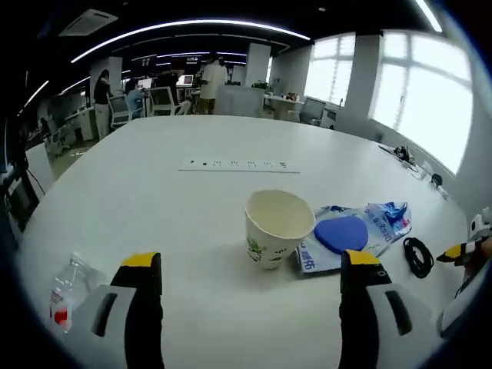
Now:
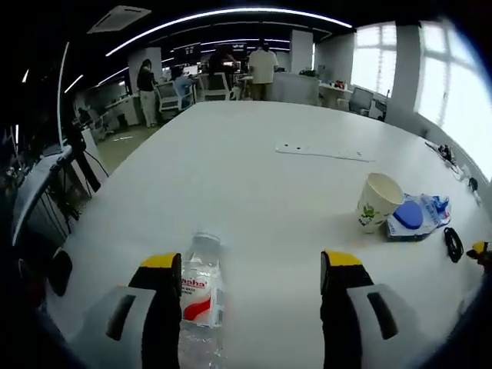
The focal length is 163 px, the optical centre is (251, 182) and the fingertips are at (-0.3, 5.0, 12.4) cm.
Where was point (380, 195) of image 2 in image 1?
[258, 225]
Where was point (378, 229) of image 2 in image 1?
[286, 263]
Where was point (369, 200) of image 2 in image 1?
[250, 232]
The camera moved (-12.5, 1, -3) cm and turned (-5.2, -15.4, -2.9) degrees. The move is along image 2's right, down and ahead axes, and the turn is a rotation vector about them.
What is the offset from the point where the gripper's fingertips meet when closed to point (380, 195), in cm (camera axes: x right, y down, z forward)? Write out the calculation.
Same point in image 1: (258, 225)
Lens distortion: too large to triangulate
Depth ≈ 15.9 cm
Right of the camera ≈ 16.4 cm
Down from the camera ≈ 1.7 cm
From the fingertips = (right, down, depth) - fingertips = (16.4, 1.7, 15.9) - (-0.3, 5.0, 12.4) = (16.7, -3.3, 3.5) cm
Between the fingers? no
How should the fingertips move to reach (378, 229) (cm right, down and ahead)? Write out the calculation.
Same point in image 1: (286, 263)
Lens distortion: too large to triangulate
Depth ≈ 21.0 cm
Right of the camera ≈ 22.1 cm
Down from the camera ≈ 8.2 cm
From the fingertips = (right, down, depth) - fingertips = (22.1, 8.2, 21.0) - (-0.3, 5.0, 12.4) = (22.4, 3.2, 8.6) cm
Between the fingers? no
